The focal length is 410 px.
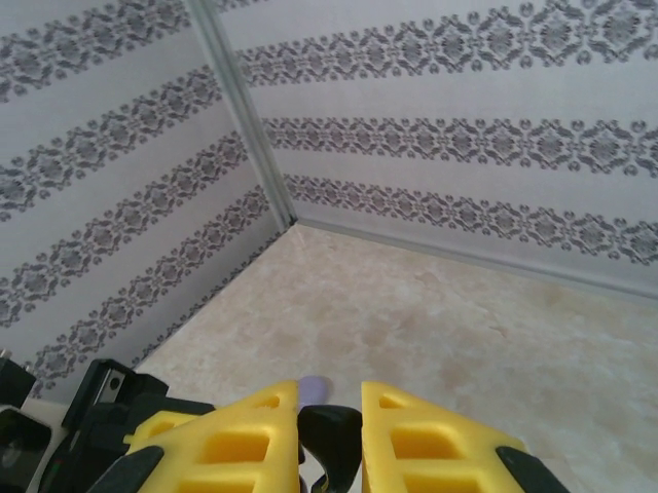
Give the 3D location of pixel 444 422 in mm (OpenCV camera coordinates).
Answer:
(20, 30, 71)

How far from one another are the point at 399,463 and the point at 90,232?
74.0 cm

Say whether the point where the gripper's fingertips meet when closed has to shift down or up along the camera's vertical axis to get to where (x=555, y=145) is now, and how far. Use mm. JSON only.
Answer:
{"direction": "up", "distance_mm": 171}

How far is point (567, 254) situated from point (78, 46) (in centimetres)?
79.8

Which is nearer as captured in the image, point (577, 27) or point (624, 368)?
point (577, 27)

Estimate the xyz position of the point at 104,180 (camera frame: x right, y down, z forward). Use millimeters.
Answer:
(-377, -118, 673)

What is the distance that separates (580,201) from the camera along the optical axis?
21.27 inches

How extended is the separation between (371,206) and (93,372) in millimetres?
655

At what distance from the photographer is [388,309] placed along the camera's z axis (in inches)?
25.71

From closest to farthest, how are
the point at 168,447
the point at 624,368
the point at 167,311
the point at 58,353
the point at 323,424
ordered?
1. the point at 168,447
2. the point at 323,424
3. the point at 624,368
4. the point at 58,353
5. the point at 167,311

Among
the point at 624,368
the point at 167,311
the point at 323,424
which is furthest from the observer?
the point at 167,311

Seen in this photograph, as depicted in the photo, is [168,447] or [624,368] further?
[624,368]

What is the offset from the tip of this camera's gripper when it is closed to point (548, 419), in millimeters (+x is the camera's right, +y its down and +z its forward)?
(248, 157, 361)

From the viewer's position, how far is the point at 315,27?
2.061ft

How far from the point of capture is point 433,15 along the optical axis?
51.1 cm

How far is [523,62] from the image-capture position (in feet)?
1.57

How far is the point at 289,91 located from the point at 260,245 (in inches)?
14.48

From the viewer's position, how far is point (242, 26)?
719mm

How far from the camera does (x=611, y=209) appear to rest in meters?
0.52

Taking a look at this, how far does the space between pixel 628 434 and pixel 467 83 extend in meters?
0.45

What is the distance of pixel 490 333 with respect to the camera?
0.56m

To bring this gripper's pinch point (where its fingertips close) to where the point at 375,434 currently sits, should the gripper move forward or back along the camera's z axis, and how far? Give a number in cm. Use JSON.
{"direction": "back", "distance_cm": 2.5}

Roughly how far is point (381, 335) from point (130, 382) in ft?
1.46

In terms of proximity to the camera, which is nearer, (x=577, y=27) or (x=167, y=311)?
(x=577, y=27)

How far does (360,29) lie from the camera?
583 mm

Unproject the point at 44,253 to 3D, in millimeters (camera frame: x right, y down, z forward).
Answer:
(-446, 4, 628)

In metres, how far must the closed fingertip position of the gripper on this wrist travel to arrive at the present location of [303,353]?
0.55
